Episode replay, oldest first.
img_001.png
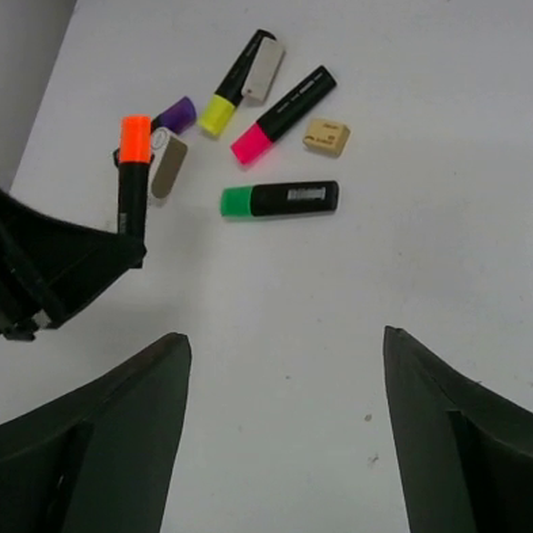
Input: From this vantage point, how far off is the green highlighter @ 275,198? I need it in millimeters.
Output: roughly 428mm
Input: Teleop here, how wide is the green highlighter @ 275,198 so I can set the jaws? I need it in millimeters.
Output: roughly 27mm
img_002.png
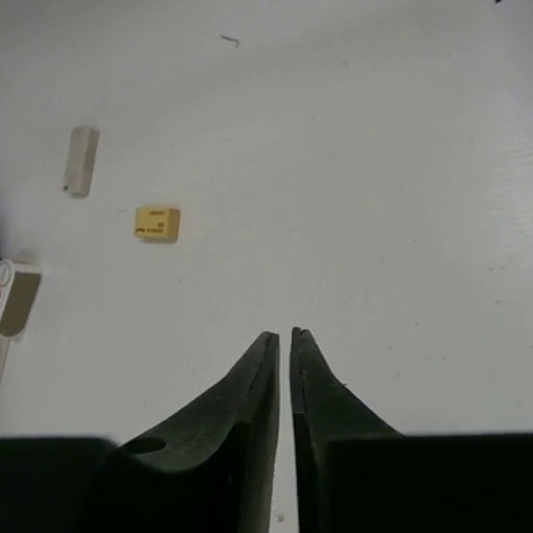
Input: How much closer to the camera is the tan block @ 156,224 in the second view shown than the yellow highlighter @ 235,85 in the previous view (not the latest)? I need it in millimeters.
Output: 99mm
